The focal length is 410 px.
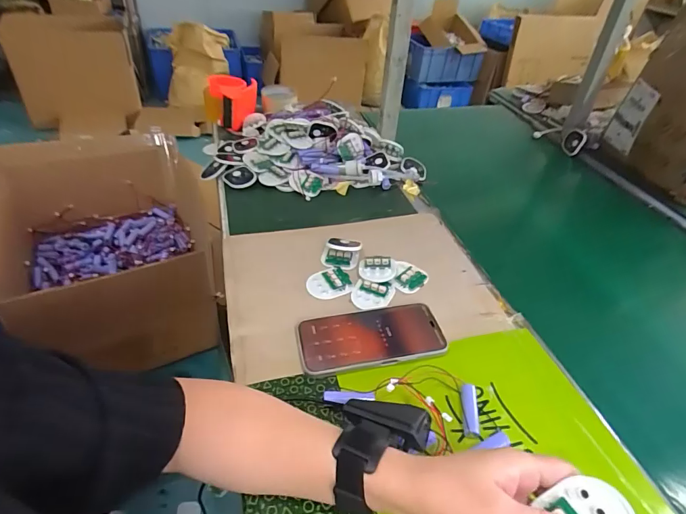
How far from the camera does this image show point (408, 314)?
48.9cm

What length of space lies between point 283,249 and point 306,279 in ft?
0.246

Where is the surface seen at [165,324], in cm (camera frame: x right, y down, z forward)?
(-28.2, 10.8, 64.9)

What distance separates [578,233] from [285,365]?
0.746 m

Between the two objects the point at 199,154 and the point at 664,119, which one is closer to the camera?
the point at 664,119

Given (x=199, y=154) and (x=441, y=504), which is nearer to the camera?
(x=441, y=504)

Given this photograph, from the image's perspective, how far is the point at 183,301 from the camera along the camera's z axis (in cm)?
65.4

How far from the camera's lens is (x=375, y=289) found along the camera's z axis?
1.695 ft

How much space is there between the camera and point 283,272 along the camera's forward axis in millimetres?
546

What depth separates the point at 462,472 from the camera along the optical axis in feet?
0.880

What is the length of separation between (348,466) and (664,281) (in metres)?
0.789

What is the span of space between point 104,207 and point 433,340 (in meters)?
0.747

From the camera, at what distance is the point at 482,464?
270 millimetres

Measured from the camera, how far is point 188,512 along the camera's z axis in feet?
3.191

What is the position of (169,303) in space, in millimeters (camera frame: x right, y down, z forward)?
(-269, 72, 634)

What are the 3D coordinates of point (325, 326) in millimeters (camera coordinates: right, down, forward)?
(-21, 80, 467)

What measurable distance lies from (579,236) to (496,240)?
24.3cm

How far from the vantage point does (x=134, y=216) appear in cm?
88.2

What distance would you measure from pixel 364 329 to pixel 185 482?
82.3cm

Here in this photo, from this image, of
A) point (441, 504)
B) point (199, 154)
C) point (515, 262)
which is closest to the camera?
point (441, 504)

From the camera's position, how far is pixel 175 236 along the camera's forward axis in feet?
2.813

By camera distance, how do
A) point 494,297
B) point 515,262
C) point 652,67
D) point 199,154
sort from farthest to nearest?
1. point 199,154
2. point 515,262
3. point 652,67
4. point 494,297

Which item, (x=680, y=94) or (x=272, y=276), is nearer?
(x=272, y=276)
